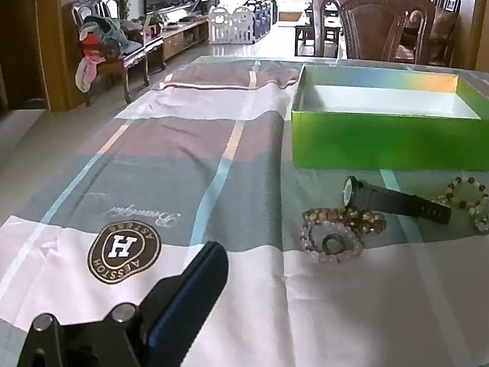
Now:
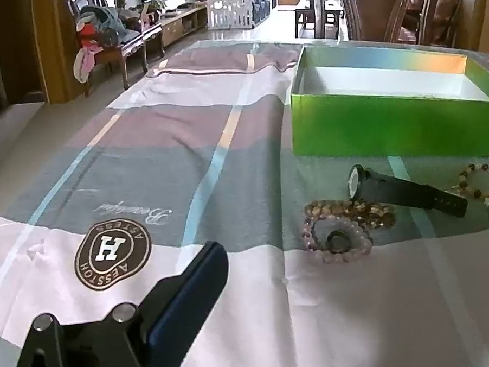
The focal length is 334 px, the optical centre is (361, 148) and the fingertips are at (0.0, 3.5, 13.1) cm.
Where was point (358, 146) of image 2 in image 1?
[353, 160]
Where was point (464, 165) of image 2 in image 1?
[451, 178]
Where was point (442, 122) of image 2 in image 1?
[432, 138]
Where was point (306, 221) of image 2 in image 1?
[304, 226]
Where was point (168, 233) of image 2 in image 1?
[177, 234]
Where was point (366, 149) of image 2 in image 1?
[360, 162]
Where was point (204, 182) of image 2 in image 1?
[210, 189]
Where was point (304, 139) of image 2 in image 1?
[303, 152]
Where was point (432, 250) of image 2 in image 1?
[418, 253]
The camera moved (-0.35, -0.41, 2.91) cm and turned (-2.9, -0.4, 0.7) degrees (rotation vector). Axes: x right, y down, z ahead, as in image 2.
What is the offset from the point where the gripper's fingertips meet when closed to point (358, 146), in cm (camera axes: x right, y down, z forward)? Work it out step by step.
Same point in image 1: (353, 160)
Lens distortion: small
With the camera's turn undone = (353, 160) rotated by (2.9, 0.4, -0.7) degrees = (355, 143)
Parallax in x = 355 - 358 = -3 px, too small to triangulate
Depth by eye ≈ 36.4 cm
Right of the camera = (x - centre x) · depth / focal length = (358 - 361) · 36.4 / 334 = -0.3 cm
Down from the camera = (y - centre y) · depth / focal length = (146 - 148) · 36.4 / 334 = -0.2 cm
Offset = (right, down, depth) - fingertips = (-0.3, -0.2, 36.4) - (0.0, 3.5, 13.1) = (-0.3, -3.7, 23.3) cm
Between the fingers? no
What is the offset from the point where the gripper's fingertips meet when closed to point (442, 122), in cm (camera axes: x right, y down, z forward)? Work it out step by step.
Same point in image 1: (432, 138)
Lens distortion: small
With the camera's turn undone = (432, 138) rotated by (2.9, 0.4, -0.7) degrees = (434, 120)
Parallax in x = 434 - 442 = -8 px, too small to triangulate
Depth by eye ≈ 35.7 cm
Right of the camera = (x - centre x) · depth / focal length = (442 - 361) · 35.7 / 334 = 8.7 cm
Down from the camera = (y - centre y) · depth / focal length = (122 - 148) · 35.7 / 334 = -2.8 cm
Offset = (right, down, depth) - fingertips = (8.7, -2.8, 35.7) - (0.0, 3.5, 13.1) = (8.7, -6.3, 22.6) cm
Between the fingers? no
